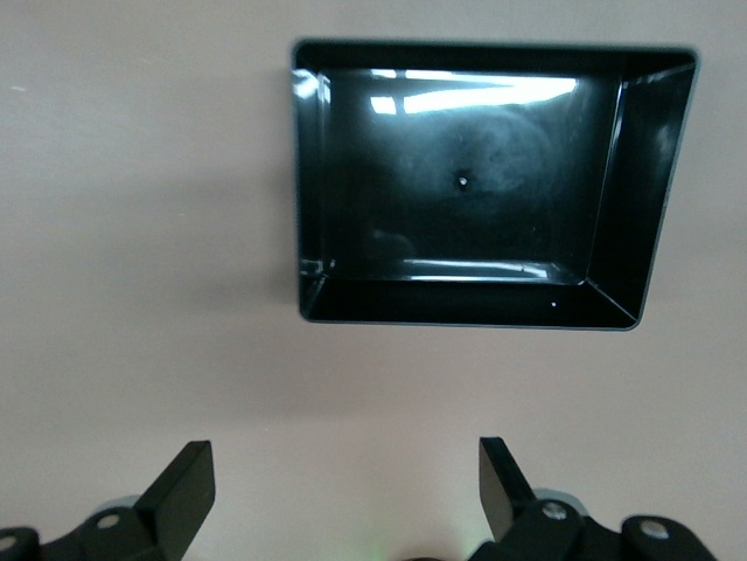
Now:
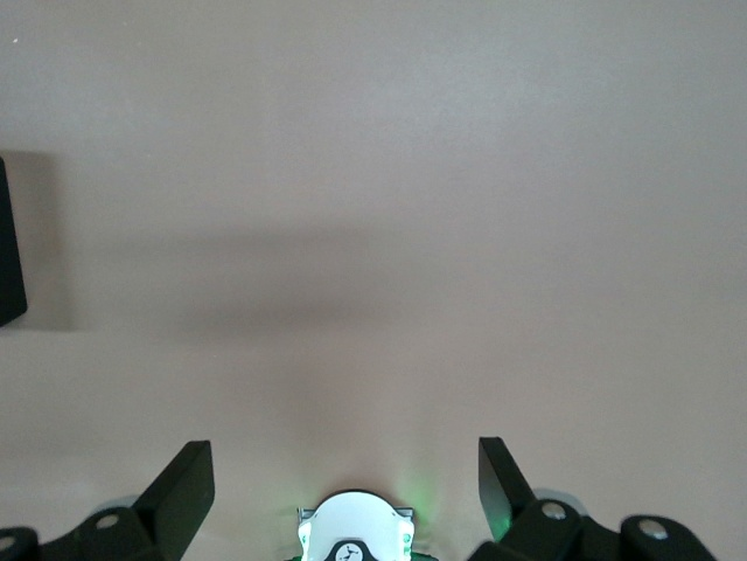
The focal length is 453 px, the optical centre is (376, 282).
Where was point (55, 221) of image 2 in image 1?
[76, 292]
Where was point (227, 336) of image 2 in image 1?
[277, 409]
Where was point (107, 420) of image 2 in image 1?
hidden
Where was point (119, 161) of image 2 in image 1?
[145, 223]
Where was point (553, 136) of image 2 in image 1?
hidden
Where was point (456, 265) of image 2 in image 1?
hidden
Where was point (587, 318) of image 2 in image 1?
[694, 378]
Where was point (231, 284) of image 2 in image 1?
[281, 355]
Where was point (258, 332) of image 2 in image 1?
[313, 404]
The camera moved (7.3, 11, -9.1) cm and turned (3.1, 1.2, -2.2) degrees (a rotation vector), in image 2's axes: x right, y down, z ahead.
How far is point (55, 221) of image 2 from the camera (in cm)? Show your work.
Match in image 1: (76, 292)
Lens distortion: small
Without the rotation = (76, 292) rotated by (-3.1, -1.2, 2.2) degrees = (61, 305)
Shift in y = 305 - 221 = 84 px
Pixels from centre = 305 - 282 = 23 px
Depth = (focal length × move down - pixels from centre × move ahead) / shift = (453 × 11 - 23 × (-9.1)) / 84 = (4983 - (-209.3)) / 84 = 5192.3 / 84 = 61.8 cm
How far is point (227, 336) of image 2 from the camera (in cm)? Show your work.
Match in image 1: (277, 409)
Lens distortion: small
Without the rotation = (277, 409) rotated by (-3.1, -1.2, 2.2) degrees = (260, 432)
Shift in y = 432 - 336 = 96 px
Pixels from centre = 432 - 282 = 150 px
Depth = (focal length × move down - pixels from centre × move ahead) / shift = (453 × 11 - 150 × (-9.1)) / 96 = (4983 - (-1365)) / 96 = 6348 / 96 = 66.1 cm
